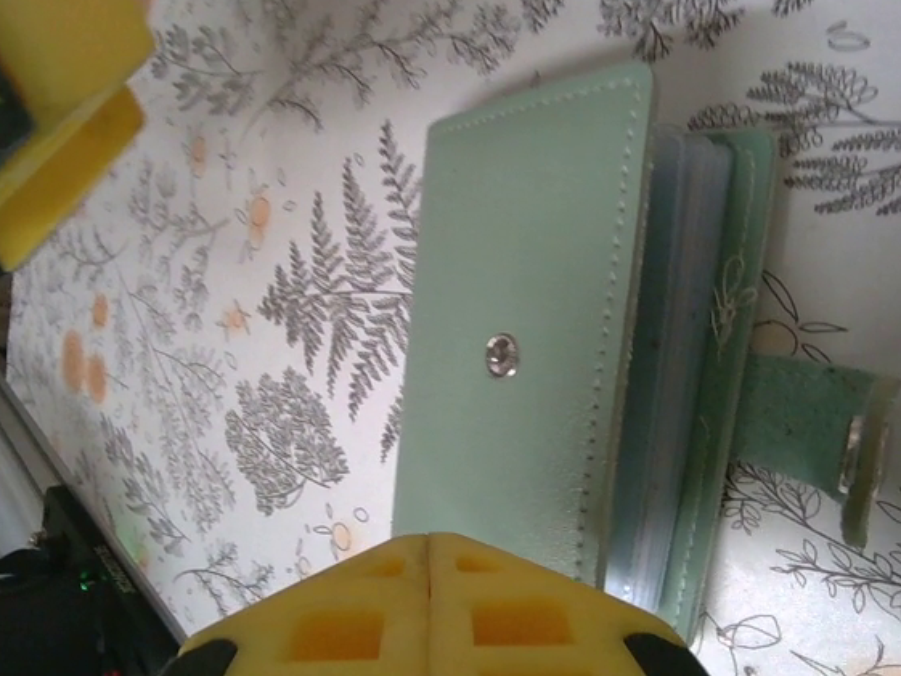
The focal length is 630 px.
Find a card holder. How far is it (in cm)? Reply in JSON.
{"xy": [521, 410], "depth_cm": 12.0}
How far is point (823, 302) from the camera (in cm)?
11.2
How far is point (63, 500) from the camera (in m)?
0.380
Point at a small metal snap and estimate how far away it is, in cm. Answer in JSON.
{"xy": [503, 350], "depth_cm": 12.4}
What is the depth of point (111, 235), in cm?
34.0
